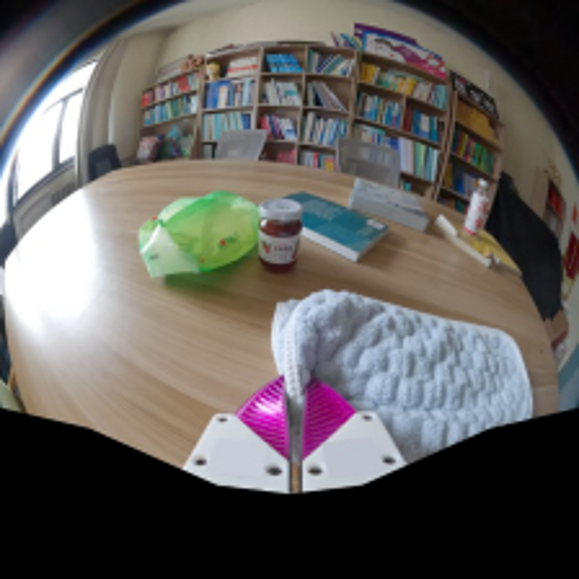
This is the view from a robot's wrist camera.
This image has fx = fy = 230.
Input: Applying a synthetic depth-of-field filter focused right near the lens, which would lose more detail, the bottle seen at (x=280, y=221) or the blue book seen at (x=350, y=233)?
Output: the blue book
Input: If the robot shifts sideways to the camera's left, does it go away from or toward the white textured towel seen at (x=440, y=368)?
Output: away from
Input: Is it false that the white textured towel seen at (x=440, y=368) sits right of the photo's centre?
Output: no
